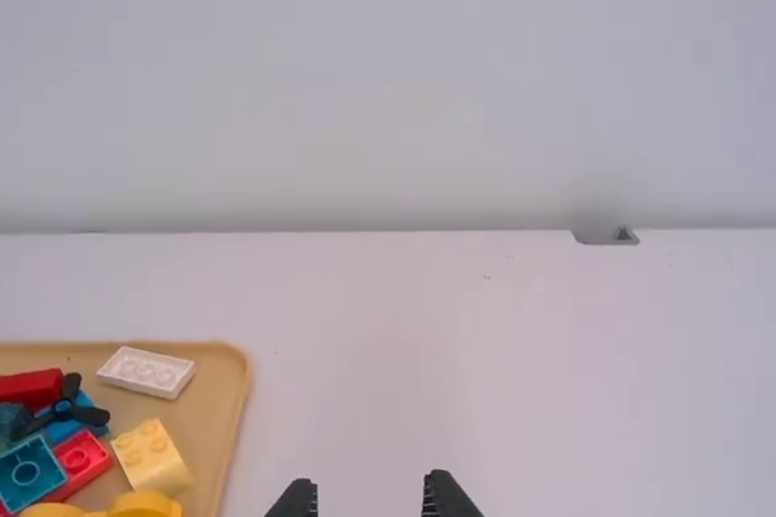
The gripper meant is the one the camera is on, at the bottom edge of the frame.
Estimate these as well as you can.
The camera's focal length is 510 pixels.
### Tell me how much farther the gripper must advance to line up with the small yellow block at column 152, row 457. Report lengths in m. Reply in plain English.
The forward offset of the small yellow block at column 152, row 457 from the gripper's fingertips along the approach axis is 0.174 meters.

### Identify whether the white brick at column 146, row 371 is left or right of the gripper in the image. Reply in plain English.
To line up with the white brick at column 146, row 371, the gripper must shift left.

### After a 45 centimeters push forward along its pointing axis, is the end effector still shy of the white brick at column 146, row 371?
No

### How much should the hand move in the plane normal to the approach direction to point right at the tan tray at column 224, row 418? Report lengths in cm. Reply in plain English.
To center the tan tray at column 224, row 418 on the tool axis, the gripper moves 10.3 centimeters left and 15.0 centimeters down.

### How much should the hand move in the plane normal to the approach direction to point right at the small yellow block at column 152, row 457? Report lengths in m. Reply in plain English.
Aligning the claw with the small yellow block at column 152, row 457 in the end effector's frame takes 0.135 meters left and 0.143 meters down.

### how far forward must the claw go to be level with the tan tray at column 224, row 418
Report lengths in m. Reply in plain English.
The axial distance from the jaws to the tan tray at column 224, row 418 is 0.223 meters.

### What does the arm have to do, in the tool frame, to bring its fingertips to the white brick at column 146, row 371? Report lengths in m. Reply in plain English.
The fingertips will meet the white brick at column 146, row 371 after a gripper-frame move of 0.169 meters left, 0.133 meters down and 0.258 meters forward.

